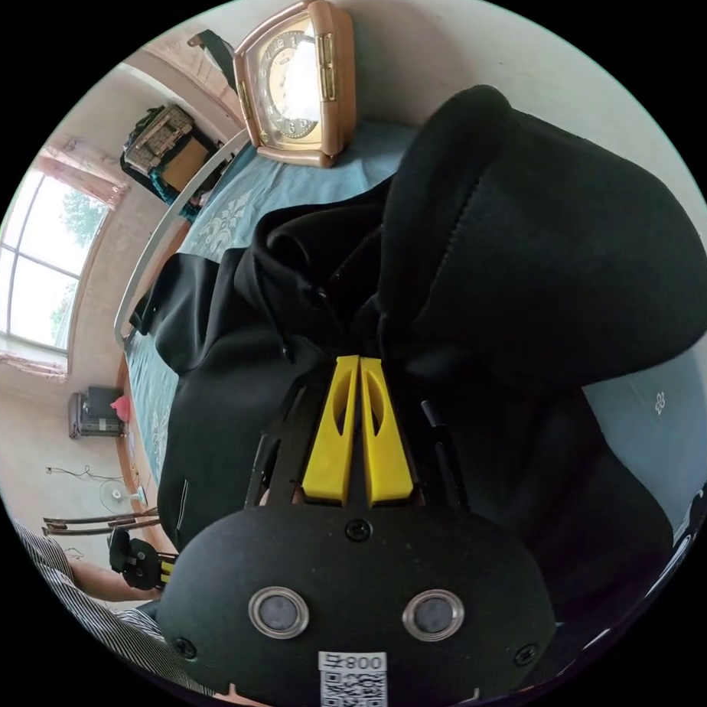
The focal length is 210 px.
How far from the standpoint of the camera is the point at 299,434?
0.075 meters

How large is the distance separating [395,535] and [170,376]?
48.3 cm

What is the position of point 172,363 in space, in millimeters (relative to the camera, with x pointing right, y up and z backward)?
(-317, -12, -298)

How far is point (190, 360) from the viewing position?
0.295 metres

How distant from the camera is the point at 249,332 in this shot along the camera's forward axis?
0.758ft

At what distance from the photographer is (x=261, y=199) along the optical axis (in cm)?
32.8

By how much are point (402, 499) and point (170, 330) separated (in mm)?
451

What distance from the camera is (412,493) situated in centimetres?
5.7

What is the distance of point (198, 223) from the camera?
0.441 m

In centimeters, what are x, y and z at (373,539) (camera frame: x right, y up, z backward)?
(0.5, -4.4, -3.9)

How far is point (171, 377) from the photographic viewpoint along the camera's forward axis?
0.334 metres

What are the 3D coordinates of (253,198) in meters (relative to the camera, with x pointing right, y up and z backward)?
(-0.200, 0.310, -0.340)

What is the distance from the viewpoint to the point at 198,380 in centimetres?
27.1

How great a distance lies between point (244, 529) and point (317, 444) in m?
0.038

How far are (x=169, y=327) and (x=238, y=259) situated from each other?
0.774 feet

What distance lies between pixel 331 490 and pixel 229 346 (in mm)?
239

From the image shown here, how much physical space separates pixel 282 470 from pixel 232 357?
0.219 metres

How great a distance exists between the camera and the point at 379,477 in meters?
0.061
